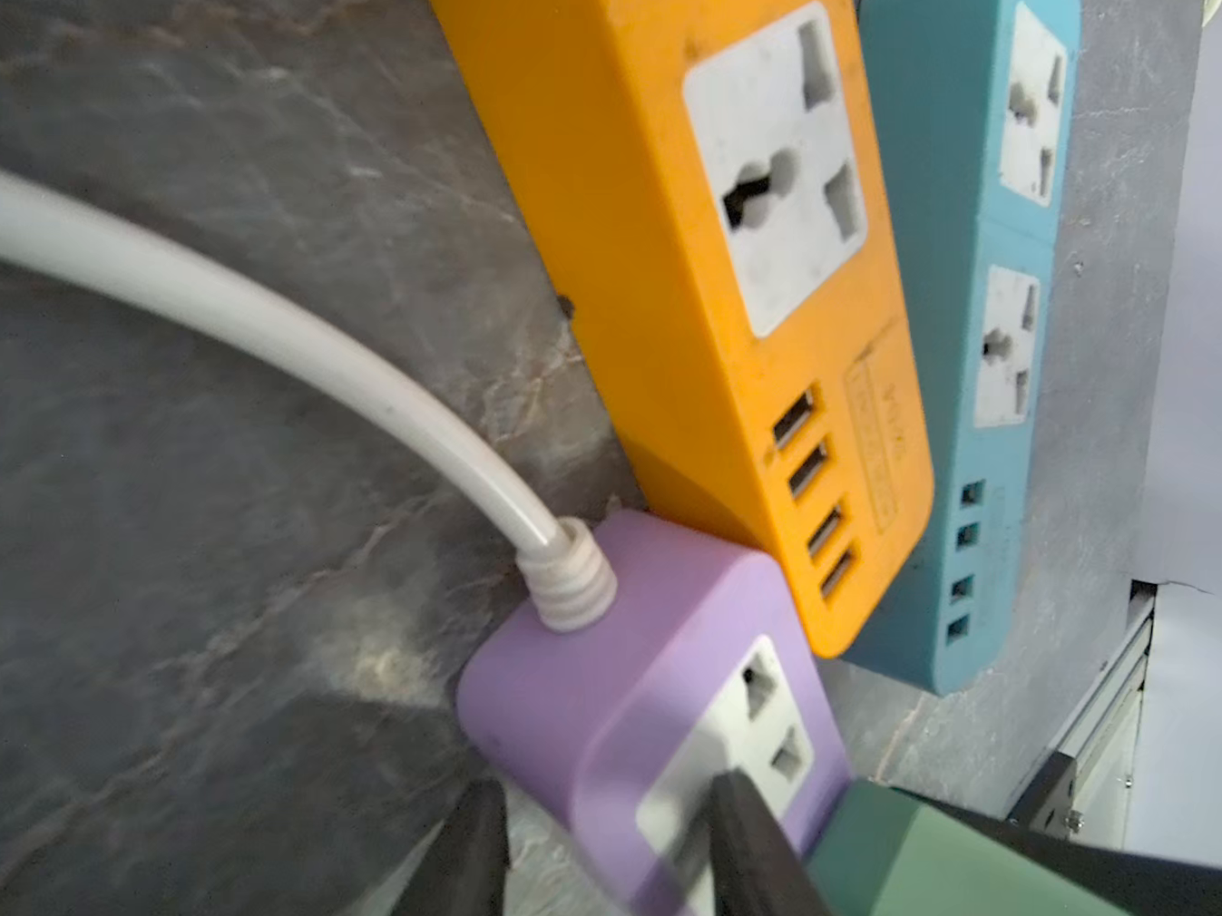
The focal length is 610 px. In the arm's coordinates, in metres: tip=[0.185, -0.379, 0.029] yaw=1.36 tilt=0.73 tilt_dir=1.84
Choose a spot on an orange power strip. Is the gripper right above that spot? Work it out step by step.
Orange power strip: pixel (659, 58)
Spot straight below the gripper: (589, 821)
Gap right in the picture ≈ 0.002 m
Gap up in the picture ≈ 0.099 m
Picture right, in the arm's axes = (cos(yaw), sin(yaw)) = (cos(1.36), sin(1.36)) = (0.209, 0.978)
Picture up, in the arm's axes = (-sin(yaw), cos(yaw)) = (-0.978, 0.209)
Move = gap right × picture right + gap up × picture up = 0.002 × (0.209, 0.978) + 0.099 × (-0.978, 0.209) = (-0.096, 0.023) m
Target = tip + move = (0.185, -0.379) + (-0.096, 0.023) = (0.089, -0.356) m
Distance to move = √((-0.096)² + 0.023²) = 0.099 m
Lined up (within 0.02 m)? 0.099 ≥ 0.02, so no
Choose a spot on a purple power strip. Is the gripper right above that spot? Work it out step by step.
Purple power strip: pixel (580, 708)
Spot straight below the gripper: (589, 821)
Gap right in the picture ≈ -0.006 m
Gap up in the picture ≈ 0.022 m
Picture right, in the arm's axes = (cos(yaw), sin(yaw)) = (cos(1.36), sin(1.36)) = (0.209, 0.978)
Picture up, in the arm's axes = (-sin(yaw), cos(yaw)) = (-0.978, 0.209)
Move = gap right × picture right + gap up × picture up = -0.006 × (0.209, 0.978) + 0.022 × (-0.978, 0.209) = (-0.023, -0.001) m
Target = tip + move = (0.185, -0.379) + (-0.023, -0.001) = (0.162, -0.380) m
Distance to move = √((-0.023)² + (-0.001)²) = 0.023 m
Lined up (within 0.02 m)? 0.023 ≥ 0.02, so no
